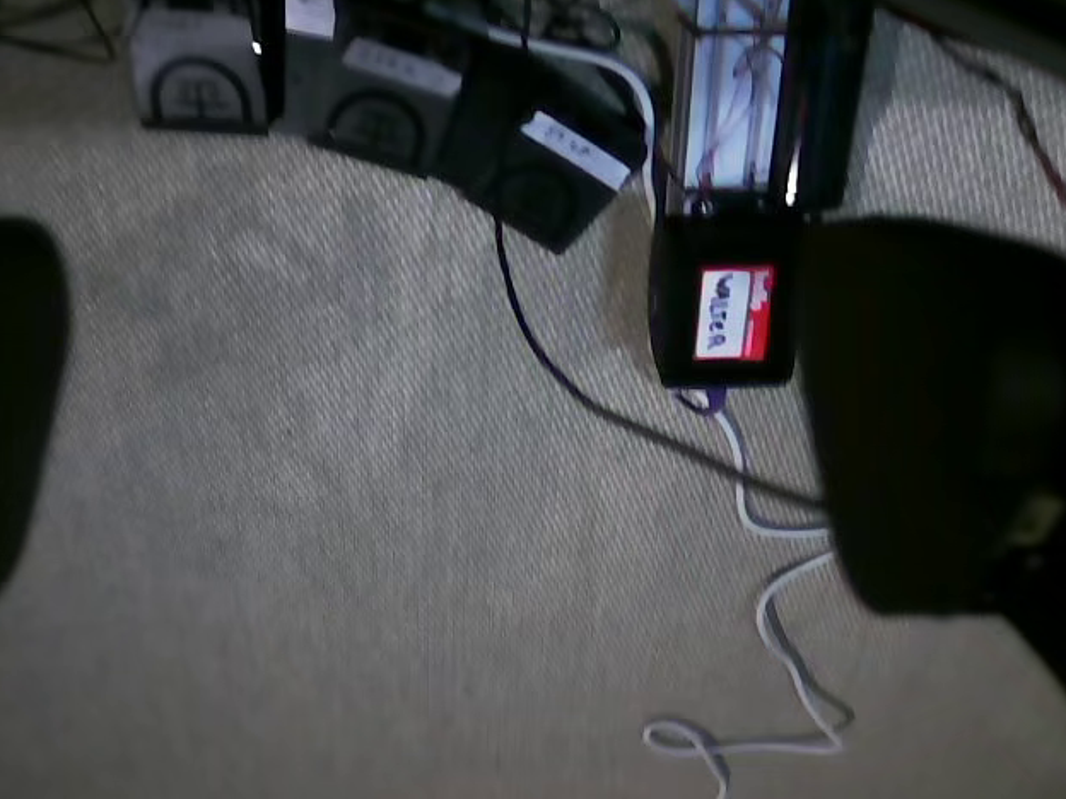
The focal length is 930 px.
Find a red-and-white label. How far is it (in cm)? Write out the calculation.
Position in the image: (732, 285)
Edge pixels: (730, 359), (736, 267)
Size in pixels = √((736 − 730)² + (359 − 267)²) = 92 px
True size ≈ 6.7 cm
Depth = focal length × true size / size in pixels = 930 × 6.7 / 92 = 67.7 cm
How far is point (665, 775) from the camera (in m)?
1.090
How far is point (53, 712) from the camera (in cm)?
107.4
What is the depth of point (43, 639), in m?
1.009
